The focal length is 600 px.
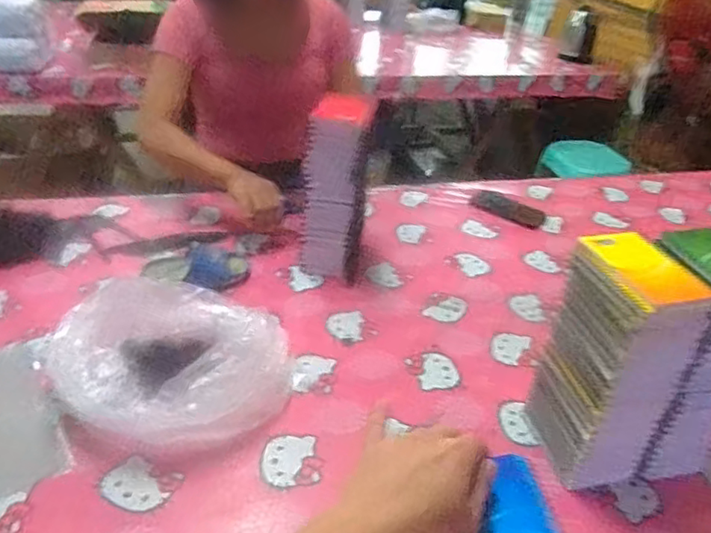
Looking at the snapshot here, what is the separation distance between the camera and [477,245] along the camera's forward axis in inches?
48.95

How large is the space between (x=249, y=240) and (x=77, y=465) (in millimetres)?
552

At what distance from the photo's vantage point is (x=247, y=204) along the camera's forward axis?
3.692ft

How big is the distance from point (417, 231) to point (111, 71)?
1.416 meters

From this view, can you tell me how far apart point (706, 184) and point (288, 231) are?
3.869ft

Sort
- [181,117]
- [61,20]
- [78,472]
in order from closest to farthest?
[78,472] < [181,117] < [61,20]

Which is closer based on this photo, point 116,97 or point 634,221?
point 634,221

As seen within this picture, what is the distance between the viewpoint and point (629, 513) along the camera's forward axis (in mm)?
697

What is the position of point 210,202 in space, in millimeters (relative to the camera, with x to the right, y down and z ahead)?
(-314, -139, 1321)

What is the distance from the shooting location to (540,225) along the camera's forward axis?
1319 mm

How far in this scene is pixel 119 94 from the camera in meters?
2.140

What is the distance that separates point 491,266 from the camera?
3.831 feet

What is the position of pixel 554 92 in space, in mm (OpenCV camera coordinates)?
(895, -783, 2668)

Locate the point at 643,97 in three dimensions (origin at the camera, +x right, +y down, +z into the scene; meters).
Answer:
(1.234, -0.724, 2.530)

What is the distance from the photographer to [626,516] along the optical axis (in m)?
0.697

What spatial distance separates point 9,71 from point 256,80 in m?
1.200

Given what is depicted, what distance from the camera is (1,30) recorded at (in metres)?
2.056

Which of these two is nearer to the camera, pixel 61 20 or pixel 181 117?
pixel 181 117

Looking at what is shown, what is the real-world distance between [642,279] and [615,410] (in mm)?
155

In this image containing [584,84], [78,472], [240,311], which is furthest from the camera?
[584,84]

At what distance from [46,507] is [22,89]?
6.077ft

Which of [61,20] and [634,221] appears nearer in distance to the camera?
[634,221]

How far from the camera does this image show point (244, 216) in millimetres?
1132
